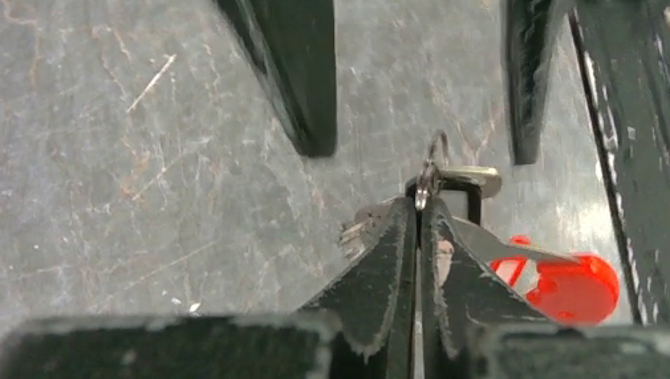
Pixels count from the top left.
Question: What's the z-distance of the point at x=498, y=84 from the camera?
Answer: about 462 mm

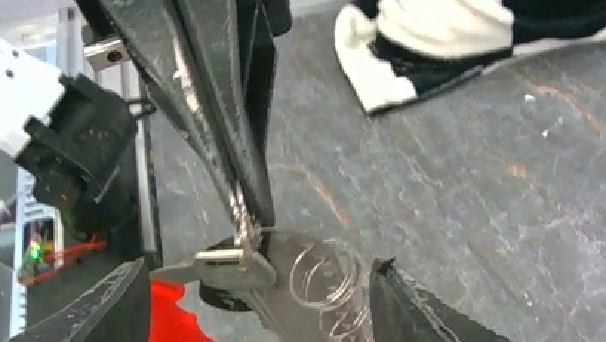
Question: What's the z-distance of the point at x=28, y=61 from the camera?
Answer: about 461 mm

